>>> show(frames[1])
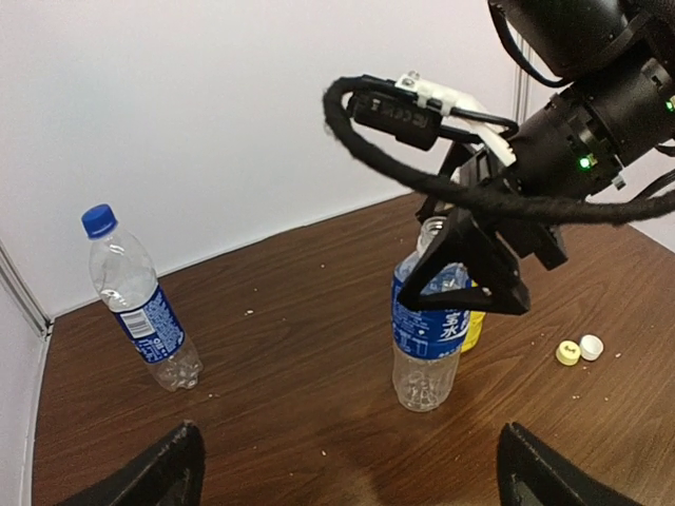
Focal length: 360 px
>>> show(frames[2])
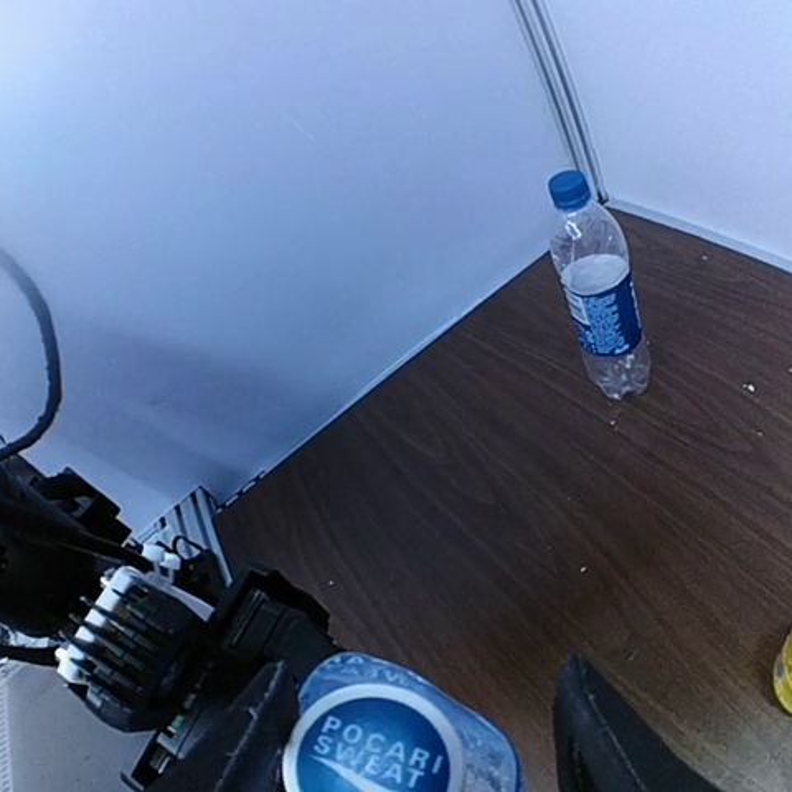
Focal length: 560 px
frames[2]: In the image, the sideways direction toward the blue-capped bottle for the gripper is right.
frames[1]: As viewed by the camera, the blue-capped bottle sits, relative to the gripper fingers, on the left.
